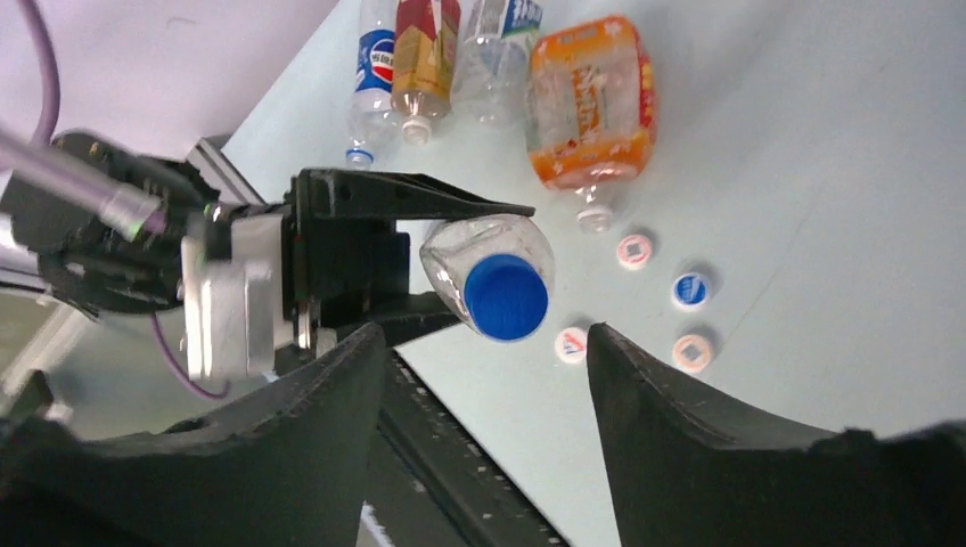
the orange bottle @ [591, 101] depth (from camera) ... 44.7 centimetres
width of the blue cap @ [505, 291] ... 2.8 centimetres
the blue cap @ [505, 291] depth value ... 17.6 centimetres
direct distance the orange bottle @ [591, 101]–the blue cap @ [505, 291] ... 32.9 centimetres
